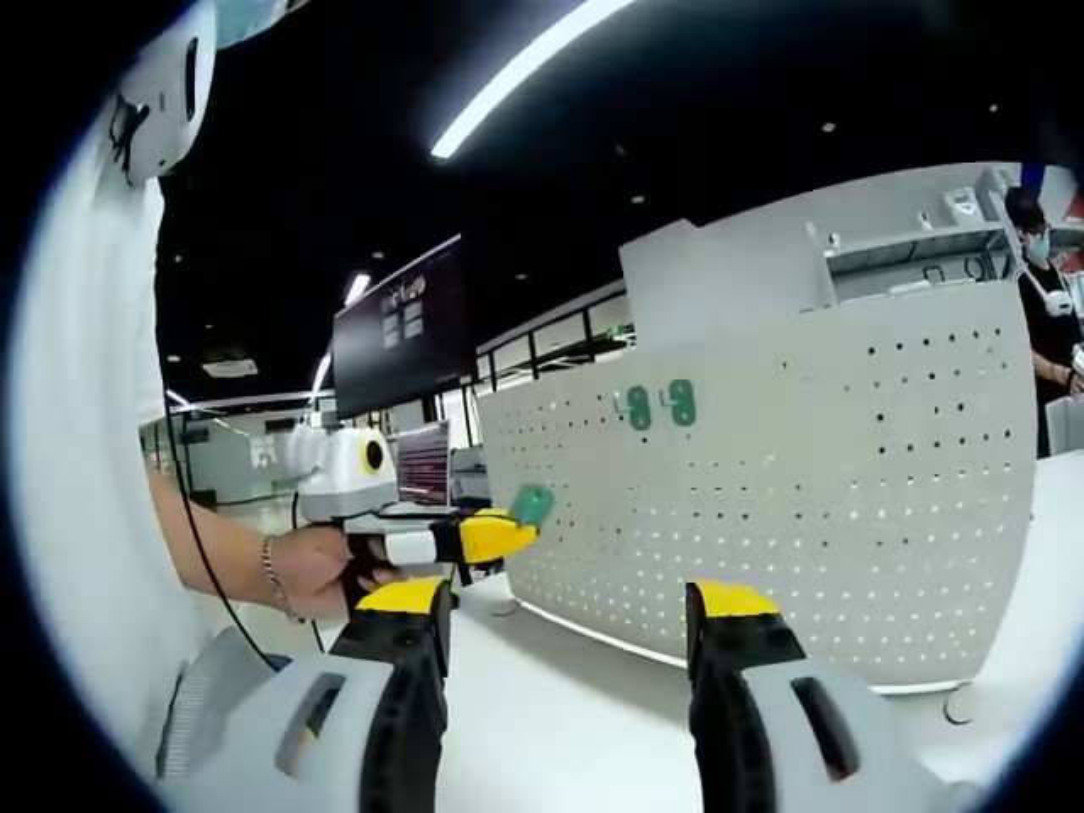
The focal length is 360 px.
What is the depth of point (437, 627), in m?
0.087
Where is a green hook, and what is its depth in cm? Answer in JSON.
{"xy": [532, 505], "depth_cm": 22.8}
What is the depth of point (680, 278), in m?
2.728
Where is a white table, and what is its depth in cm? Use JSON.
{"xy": [559, 712], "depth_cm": 29.5}
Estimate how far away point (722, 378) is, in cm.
29.6
